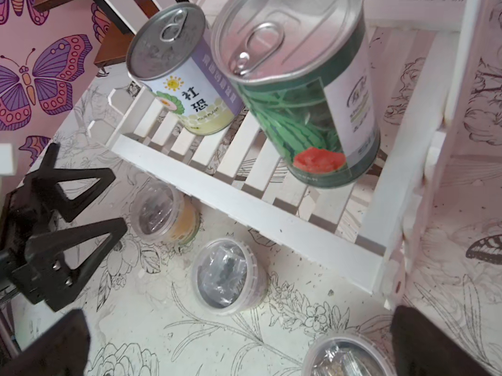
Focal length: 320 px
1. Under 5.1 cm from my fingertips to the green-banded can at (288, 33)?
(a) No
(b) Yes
(a)
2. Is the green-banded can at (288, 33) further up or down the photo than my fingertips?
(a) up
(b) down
(a)
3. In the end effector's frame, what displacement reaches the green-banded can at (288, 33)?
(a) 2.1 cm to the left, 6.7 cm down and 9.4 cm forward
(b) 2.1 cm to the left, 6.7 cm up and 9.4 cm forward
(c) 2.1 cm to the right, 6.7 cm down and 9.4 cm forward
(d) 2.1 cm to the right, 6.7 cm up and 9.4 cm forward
(d)
